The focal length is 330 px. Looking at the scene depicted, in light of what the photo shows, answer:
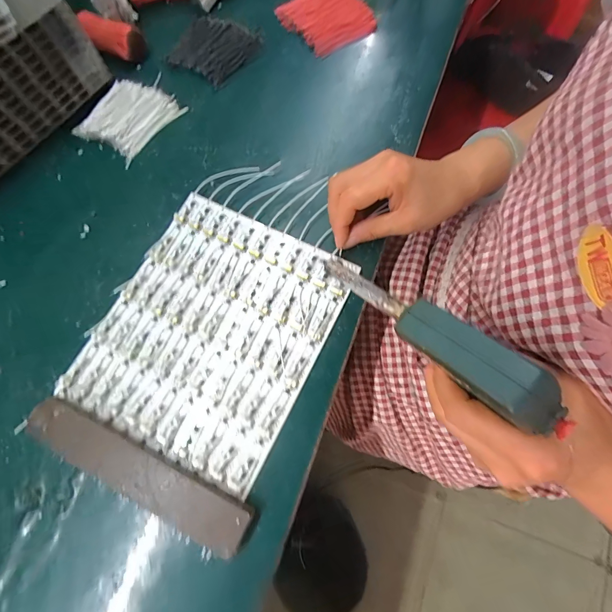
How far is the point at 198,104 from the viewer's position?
40.5 cm

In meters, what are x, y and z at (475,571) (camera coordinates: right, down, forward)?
(0.470, 0.736, 0.922)

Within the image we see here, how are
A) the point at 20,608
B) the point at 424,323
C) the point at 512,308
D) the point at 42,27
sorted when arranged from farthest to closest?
the point at 42,27 → the point at 20,608 → the point at 512,308 → the point at 424,323

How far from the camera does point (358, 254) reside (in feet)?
1.076

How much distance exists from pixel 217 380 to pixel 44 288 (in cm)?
21.1

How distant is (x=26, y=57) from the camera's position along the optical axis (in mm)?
348

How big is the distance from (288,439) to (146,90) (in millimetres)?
436

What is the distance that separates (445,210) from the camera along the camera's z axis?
29.3 centimetres

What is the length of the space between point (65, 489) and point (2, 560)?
65 millimetres

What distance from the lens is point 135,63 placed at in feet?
1.408

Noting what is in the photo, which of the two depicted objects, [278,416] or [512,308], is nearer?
[512,308]

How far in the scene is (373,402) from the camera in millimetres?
381

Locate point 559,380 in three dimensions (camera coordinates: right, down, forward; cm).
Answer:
(15.5, 4.5, 20.3)

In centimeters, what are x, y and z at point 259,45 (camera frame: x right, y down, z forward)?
(-6.0, -33.1, 42.2)

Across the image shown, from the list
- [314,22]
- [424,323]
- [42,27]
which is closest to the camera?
[424,323]

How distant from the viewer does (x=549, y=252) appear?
19.8 cm

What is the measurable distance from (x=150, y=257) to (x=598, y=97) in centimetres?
35.5

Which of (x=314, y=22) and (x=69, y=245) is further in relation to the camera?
(x=314, y=22)

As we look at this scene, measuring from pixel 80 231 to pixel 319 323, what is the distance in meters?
0.280

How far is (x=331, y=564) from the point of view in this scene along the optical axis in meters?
0.644

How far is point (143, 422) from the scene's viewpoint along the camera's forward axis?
28.6 centimetres

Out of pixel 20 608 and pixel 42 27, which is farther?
pixel 42 27

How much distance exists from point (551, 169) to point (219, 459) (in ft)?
1.027
